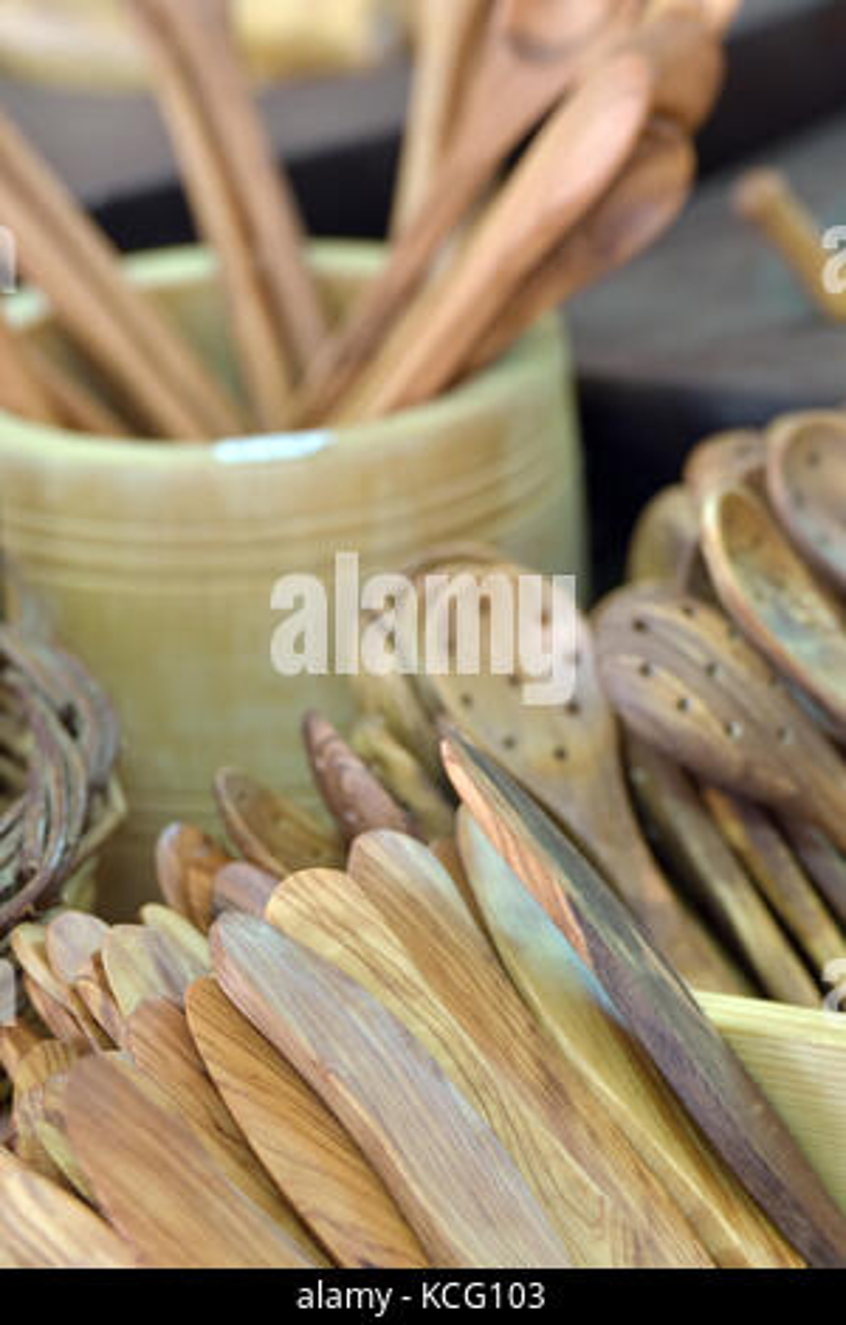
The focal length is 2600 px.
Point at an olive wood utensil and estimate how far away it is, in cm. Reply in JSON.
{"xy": [616, 1064], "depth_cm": 65.0}
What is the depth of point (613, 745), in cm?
78.6
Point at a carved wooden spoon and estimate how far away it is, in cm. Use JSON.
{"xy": [582, 782], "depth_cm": 77.5}
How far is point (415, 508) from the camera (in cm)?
90.6
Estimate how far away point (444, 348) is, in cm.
92.3
